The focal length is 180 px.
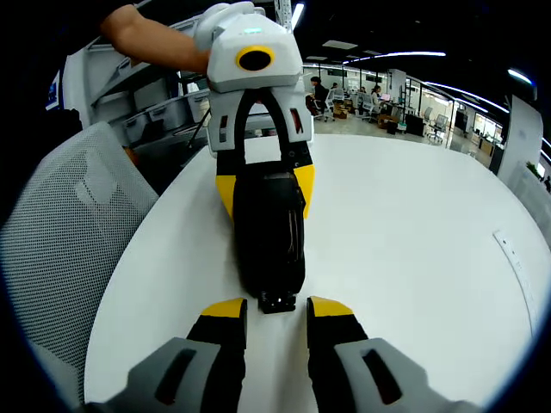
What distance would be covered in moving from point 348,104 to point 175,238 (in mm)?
5683

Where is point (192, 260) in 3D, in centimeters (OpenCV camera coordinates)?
(-8.9, 4.9, 16.8)

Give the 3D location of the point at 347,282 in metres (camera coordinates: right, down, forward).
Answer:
(0.058, 0.060, 0.141)

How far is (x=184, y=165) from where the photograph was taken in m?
1.193

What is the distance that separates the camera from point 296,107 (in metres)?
0.145

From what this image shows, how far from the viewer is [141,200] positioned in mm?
248

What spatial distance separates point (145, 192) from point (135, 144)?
118.2cm

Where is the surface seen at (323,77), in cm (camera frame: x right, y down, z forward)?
(132.8, -409.4, 427.6)

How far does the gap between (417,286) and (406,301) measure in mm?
21

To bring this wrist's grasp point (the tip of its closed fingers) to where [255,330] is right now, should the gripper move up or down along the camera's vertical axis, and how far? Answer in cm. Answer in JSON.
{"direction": "down", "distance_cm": 2.5}

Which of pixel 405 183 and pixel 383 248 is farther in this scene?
pixel 405 183

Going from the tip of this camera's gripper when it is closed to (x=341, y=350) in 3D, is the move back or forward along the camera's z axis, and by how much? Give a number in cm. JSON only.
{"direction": "back", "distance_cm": 7.3}

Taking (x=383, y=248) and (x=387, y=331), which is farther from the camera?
(x=383, y=248)

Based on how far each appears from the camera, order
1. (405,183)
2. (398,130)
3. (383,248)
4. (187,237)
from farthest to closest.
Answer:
(398,130), (405,183), (187,237), (383,248)

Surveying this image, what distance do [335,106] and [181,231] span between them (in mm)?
5065

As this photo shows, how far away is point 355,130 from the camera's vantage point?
3.250 m

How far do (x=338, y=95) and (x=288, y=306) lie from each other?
5.580 m

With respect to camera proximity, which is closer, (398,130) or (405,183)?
(405,183)

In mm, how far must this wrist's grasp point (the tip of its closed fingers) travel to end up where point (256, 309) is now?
26

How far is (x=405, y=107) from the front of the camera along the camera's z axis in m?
3.252

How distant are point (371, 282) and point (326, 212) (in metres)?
0.102

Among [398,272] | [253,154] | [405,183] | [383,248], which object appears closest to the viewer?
[398,272]

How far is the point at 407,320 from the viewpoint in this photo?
102mm

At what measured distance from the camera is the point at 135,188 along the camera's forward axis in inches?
9.34

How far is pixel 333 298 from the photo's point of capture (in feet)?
0.428

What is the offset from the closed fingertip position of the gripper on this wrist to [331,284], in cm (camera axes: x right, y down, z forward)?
(4.0, -0.2, 1.6)

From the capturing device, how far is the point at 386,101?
360.7 centimetres
